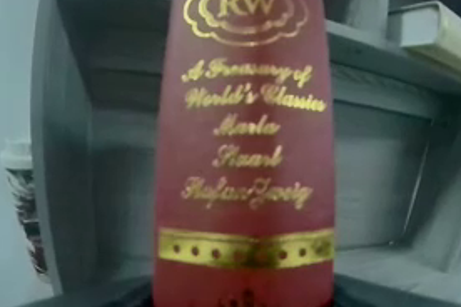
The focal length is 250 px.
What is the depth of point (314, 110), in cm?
7.0
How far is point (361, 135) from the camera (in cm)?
40.5
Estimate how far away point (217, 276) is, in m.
0.061
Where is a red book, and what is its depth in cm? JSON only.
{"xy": [243, 286], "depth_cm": 6.0}
